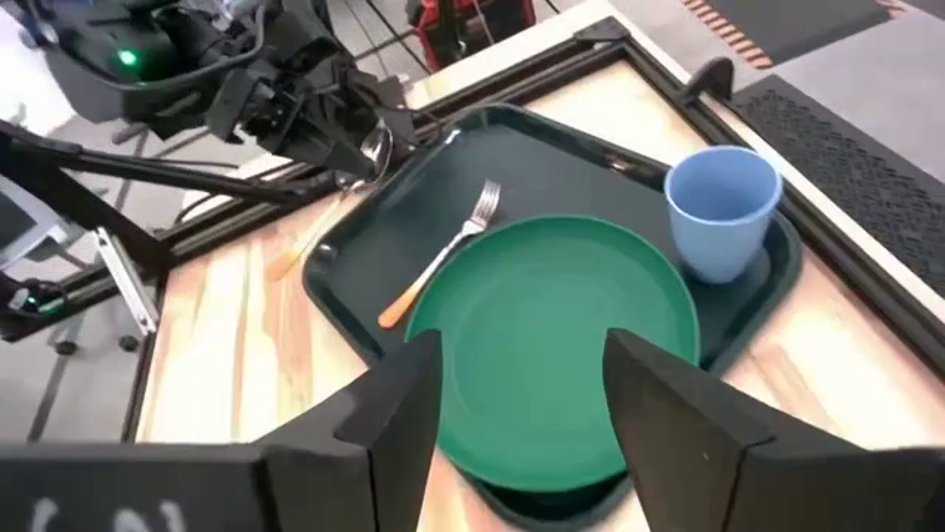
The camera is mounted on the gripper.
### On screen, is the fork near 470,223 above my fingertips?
yes

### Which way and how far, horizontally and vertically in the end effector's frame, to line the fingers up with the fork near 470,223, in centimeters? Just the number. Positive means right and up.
[-2.0, -8.9]

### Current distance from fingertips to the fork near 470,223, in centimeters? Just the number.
45.0

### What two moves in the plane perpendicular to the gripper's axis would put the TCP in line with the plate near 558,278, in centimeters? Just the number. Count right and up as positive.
[6.9, -11.8]

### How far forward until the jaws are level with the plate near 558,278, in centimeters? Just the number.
34.1

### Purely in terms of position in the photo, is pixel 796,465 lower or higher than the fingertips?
lower

